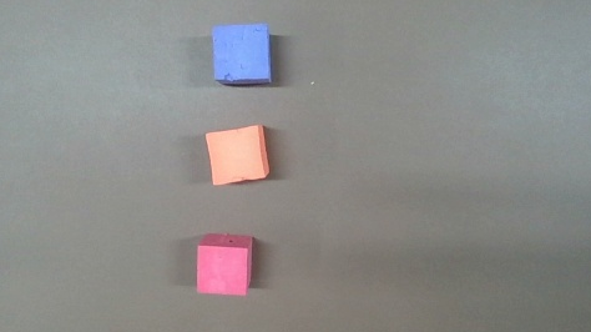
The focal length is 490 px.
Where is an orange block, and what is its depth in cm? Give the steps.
Position in the image: (237, 150)
Edges: (210, 159), (264, 151)
Size in the image = sqrt((264 - 210)^2 + (159 - 151)^2) = 55 px
Real size: about 6.2 cm
Depth = focal length * real size / size in the image = 490 * 6.2 / 55 = 55.2 cm
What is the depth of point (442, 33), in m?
0.574
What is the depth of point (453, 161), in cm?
59.9
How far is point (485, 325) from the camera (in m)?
0.633
